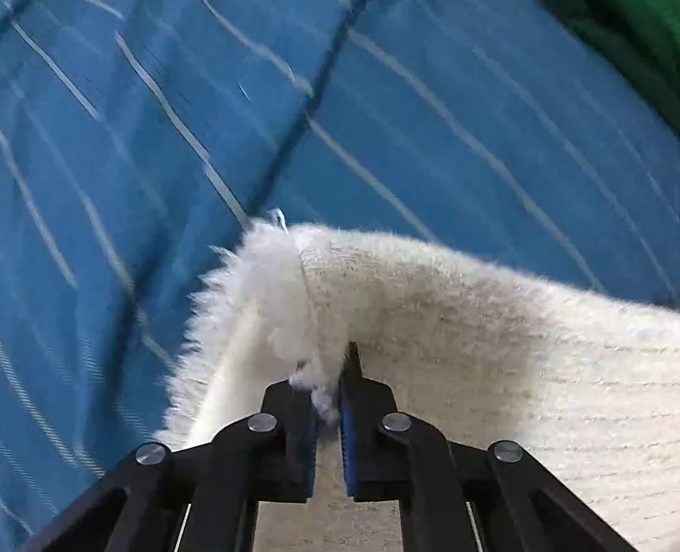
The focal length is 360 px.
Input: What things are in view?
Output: Cream fabric, blue striped cloth, dark green material, black gripper
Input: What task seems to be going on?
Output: Grasping a cloth's edge, perhaps to fold or move it
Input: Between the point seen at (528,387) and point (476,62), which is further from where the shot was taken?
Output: Point (476,62) is further away.
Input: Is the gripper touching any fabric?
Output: Yes, it appears to be.
